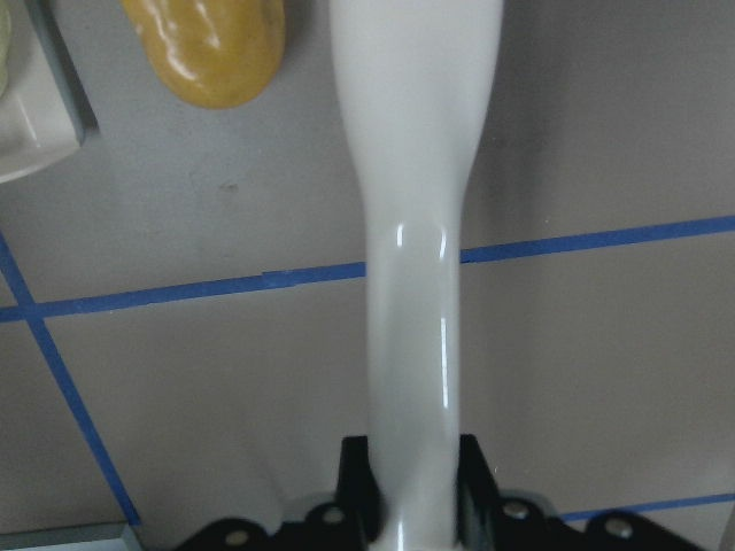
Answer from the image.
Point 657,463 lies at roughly 0.403 m from the camera.
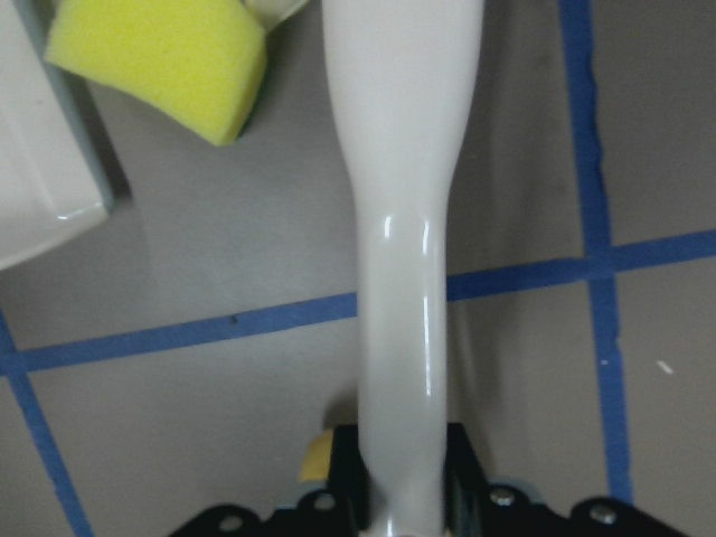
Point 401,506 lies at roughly 0.130 m from the camera.
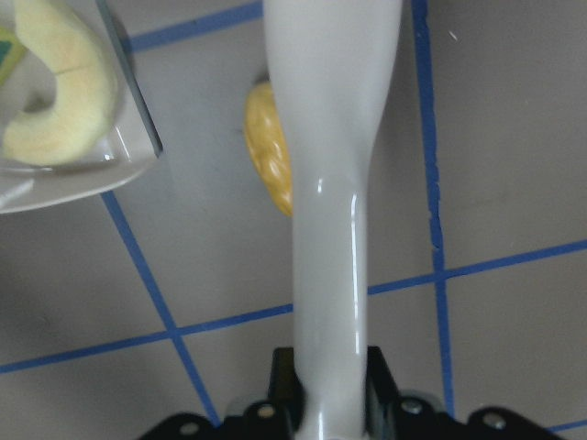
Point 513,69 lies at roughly 0.287 m from the camera.
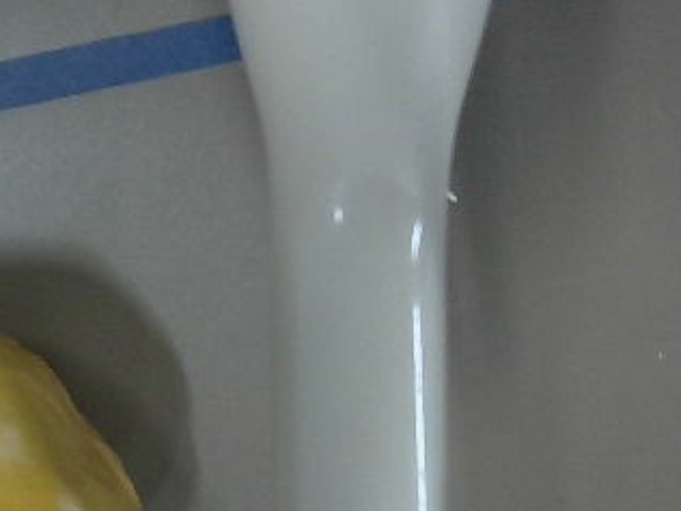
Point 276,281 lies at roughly 0.132 m from the camera.
